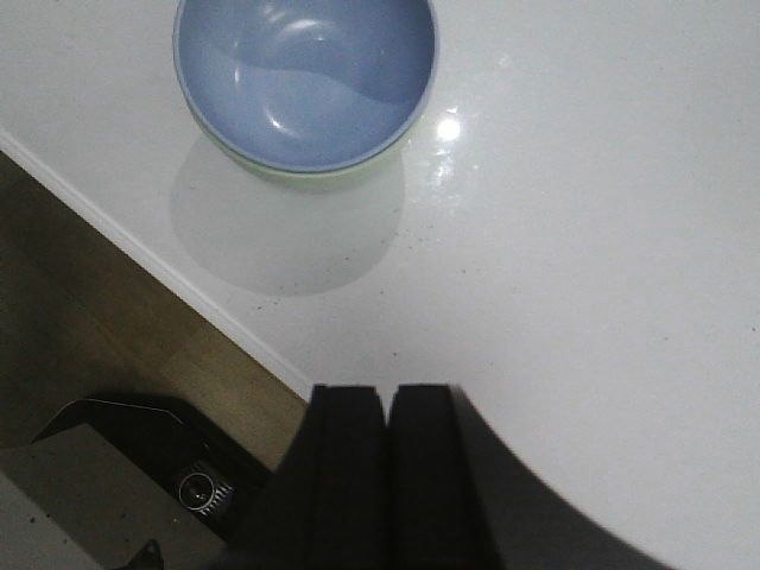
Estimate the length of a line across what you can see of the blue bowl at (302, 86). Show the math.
Actual size ≈ 12.7 cm
Edges: (181, 86), (429, 86)
Size in pixels = 429 − 181 = 248 px
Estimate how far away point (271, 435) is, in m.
1.062
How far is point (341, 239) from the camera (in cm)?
34.8
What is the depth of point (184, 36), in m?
0.305
